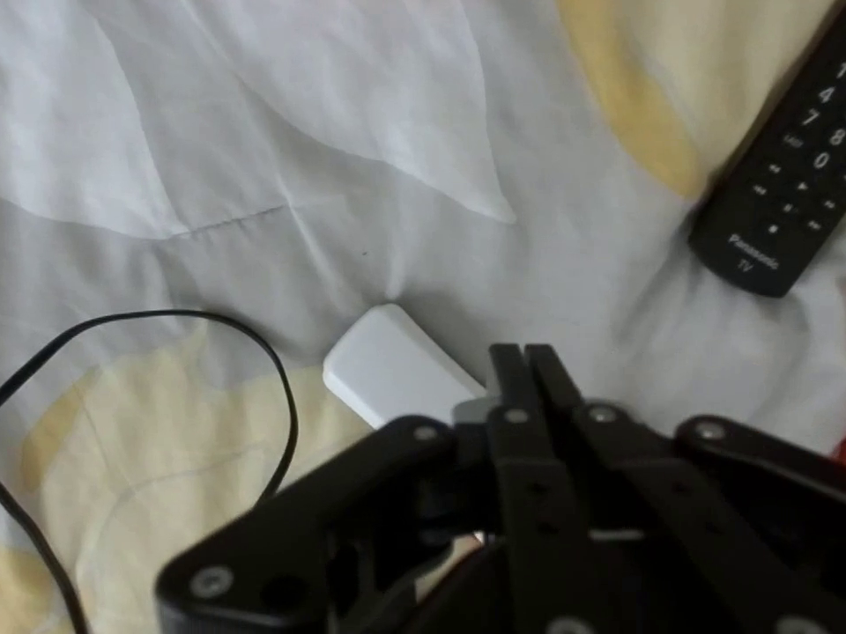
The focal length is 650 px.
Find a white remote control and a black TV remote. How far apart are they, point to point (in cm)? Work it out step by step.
White remote control: pixel (397, 366), depth ≈ 27.7 cm
Black TV remote: pixel (812, 159), depth ≈ 26.4 cm
Offset in the image plane ≈ 18.9 cm
Depth offset = 27.7 − 26.4 = 1.3 cm
Distance = √(offset in the image plane² + depth offset²) = √(18.9² + 1.3²) = 18.9 cm
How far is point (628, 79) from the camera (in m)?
0.265
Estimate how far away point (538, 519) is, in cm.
9.0
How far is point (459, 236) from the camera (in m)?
0.282
